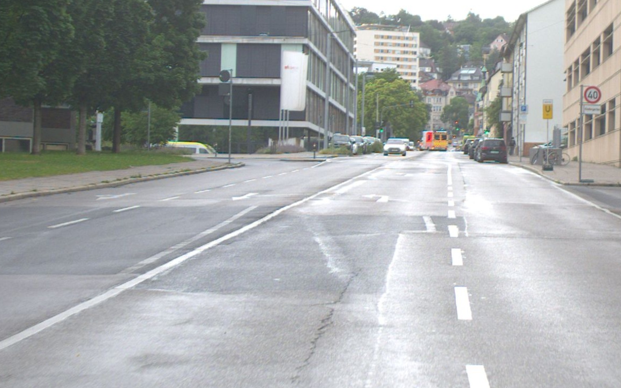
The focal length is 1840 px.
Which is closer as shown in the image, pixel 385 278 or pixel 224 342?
pixel 224 342

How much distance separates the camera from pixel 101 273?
767 inches

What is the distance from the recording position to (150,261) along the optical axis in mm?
21208

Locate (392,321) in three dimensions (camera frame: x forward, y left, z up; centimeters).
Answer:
(1487, -66, -102)

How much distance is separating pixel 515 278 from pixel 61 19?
49909 mm

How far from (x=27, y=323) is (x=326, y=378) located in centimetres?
385

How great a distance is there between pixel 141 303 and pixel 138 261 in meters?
5.15

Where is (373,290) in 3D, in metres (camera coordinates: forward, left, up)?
(17.49, -0.60, -0.91)

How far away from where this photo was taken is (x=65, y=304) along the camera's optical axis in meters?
16.0

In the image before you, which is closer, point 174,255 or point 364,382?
point 364,382

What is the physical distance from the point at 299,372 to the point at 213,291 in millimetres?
5984

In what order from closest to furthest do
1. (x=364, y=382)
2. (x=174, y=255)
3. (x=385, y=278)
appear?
1. (x=364, y=382)
2. (x=385, y=278)
3. (x=174, y=255)

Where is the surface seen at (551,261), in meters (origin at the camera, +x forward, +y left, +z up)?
(21.87, -2.87, -0.80)

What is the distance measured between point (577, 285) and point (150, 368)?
7760 millimetres

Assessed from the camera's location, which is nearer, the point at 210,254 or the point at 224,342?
the point at 224,342

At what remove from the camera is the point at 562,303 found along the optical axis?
1672 cm

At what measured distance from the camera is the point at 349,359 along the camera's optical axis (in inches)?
487

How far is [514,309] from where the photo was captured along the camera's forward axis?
16.0 meters

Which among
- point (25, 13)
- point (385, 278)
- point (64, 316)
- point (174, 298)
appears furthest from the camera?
point (25, 13)

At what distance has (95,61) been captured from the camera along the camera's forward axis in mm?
78185

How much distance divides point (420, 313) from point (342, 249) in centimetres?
813

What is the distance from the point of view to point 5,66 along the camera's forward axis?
2642 inches

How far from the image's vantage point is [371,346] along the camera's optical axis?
13.2 metres
